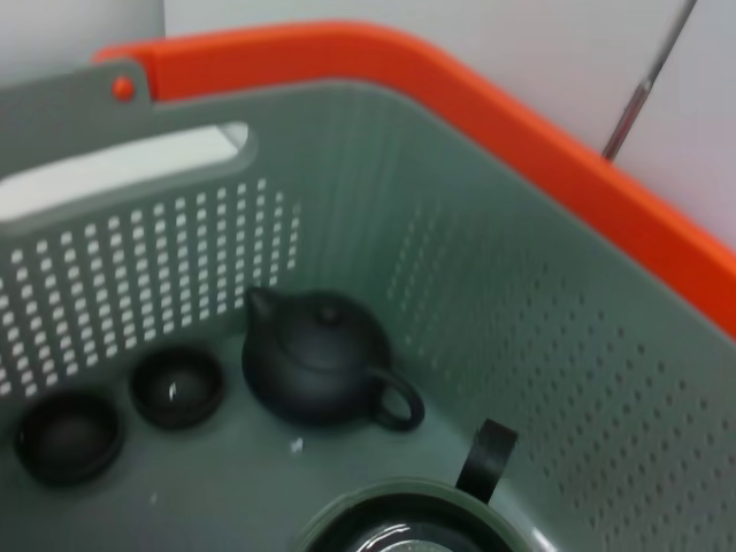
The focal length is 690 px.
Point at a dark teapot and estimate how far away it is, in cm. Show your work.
Location: (315, 350)
Endpoints: (242, 353), (390, 363)
Apparent size = √((390 - 242)² + (363 - 353)²) = 148 px
Actual size ≈ 7.9 cm
Distance = focal length · actual size / apparent size = 690 · 7.9 / 148 = 36.8 cm
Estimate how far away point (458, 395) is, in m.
0.374
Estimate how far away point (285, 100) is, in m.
0.305
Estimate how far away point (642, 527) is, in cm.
30.9
